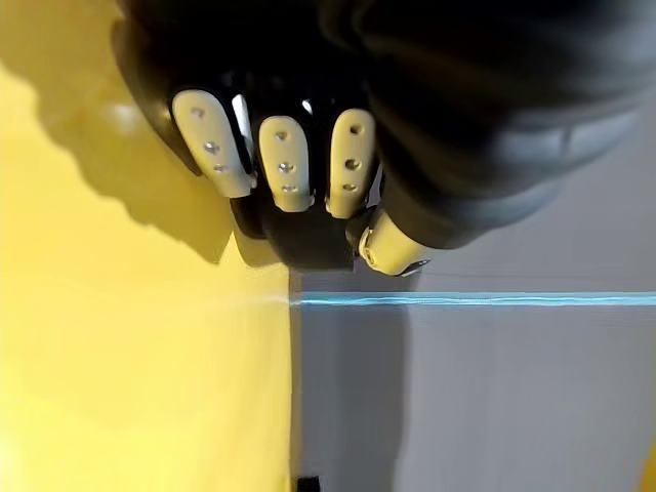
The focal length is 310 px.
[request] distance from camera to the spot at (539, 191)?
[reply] 6.0 cm
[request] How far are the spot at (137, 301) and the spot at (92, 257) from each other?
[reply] 2.3 cm
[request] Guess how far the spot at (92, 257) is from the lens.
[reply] 7.8 cm
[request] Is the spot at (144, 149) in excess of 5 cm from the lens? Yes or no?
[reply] Yes
